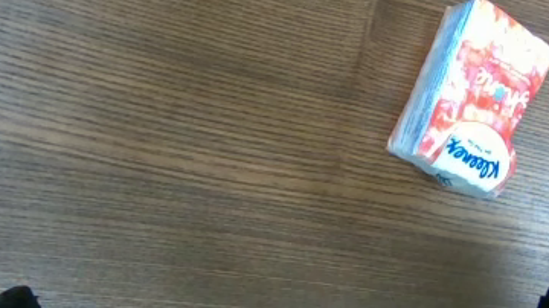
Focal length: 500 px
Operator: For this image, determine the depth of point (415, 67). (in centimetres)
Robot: 23.1 cm, roughly.
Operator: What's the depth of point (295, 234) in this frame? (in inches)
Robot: 8.8 in from the camera.
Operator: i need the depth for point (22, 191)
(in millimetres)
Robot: Depth: 199 mm.
